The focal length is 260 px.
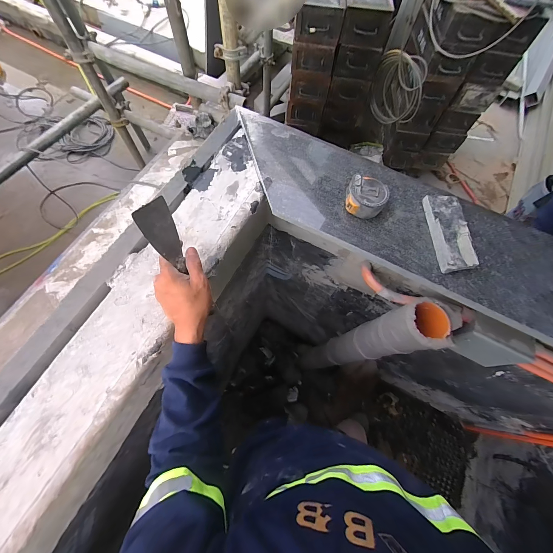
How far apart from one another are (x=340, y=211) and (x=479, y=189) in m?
2.48

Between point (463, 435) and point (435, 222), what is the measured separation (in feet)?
4.66

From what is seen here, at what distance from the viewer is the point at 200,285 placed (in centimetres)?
38.7

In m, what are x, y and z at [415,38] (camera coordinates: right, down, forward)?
(0.825, -1.410, 1.564)

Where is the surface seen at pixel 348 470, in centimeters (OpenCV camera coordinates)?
(9.3, 25.3, 34.4)

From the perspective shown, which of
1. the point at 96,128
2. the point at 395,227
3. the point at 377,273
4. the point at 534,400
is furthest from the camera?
the point at 96,128

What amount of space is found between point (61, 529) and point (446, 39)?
219.1 centimetres

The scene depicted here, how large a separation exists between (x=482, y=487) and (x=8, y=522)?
5.439 ft

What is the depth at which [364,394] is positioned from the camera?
1362 mm

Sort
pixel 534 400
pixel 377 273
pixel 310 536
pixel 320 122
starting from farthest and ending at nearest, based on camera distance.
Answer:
pixel 320 122 → pixel 534 400 → pixel 377 273 → pixel 310 536

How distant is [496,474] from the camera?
1.15 metres

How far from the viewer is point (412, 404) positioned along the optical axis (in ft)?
4.49

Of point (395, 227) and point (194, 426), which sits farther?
point (395, 227)

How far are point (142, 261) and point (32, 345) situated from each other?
0.20 m

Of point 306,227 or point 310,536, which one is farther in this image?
point 306,227

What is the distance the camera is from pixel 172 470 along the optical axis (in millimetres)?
331

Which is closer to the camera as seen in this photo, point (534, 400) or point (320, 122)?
point (534, 400)

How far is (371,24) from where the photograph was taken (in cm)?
124.0

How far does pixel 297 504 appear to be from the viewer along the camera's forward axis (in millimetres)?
254

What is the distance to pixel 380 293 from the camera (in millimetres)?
552

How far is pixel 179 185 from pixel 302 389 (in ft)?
3.93

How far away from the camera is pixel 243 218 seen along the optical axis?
509 millimetres

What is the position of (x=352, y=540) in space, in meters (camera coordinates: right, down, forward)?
(0.064, 0.220, 0.220)
